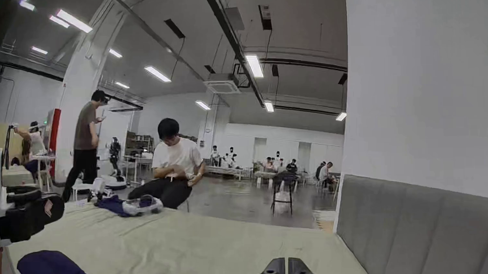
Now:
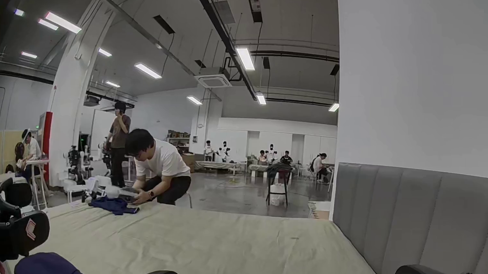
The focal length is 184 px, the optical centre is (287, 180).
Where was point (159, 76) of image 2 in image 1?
[168, 79]
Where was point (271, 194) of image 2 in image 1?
[276, 202]
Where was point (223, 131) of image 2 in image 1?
[230, 137]
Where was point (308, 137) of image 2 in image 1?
[314, 145]
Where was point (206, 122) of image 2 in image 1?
[213, 127]
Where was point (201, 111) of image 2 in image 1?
[209, 116]
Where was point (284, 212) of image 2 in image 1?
[288, 220]
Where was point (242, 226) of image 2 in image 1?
[246, 235]
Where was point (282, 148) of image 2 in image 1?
[289, 156]
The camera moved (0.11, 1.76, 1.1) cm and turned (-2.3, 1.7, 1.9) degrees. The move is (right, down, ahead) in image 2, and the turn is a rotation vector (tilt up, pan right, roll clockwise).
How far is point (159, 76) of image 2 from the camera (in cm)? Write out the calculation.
In image 1: (168, 79)
Lens distortion: too large to triangulate
Depth by eye ≈ 453.7 cm
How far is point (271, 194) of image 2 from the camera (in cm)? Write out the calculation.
In image 1: (276, 202)
Lens distortion: small
Without the rotation = (276, 202) rotated by (2.3, -1.7, -1.9) degrees = (271, 195)
Disparity in y = 195 - 194 = 1 px, too small to triangulate
Depth by eye ≈ 332.2 cm
